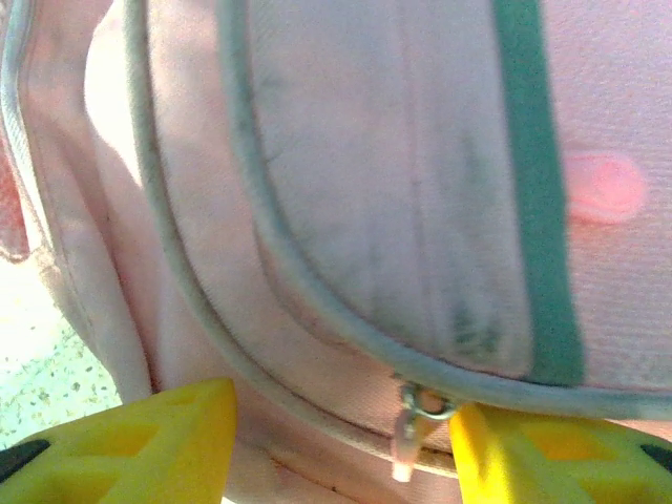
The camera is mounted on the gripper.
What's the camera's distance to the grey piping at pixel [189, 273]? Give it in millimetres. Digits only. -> 91
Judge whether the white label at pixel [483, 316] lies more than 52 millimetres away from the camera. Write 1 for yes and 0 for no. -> White label not visible.
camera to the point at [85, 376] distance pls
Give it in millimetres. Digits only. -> 186
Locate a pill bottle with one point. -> Not visible.
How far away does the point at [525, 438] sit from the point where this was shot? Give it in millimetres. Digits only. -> 66
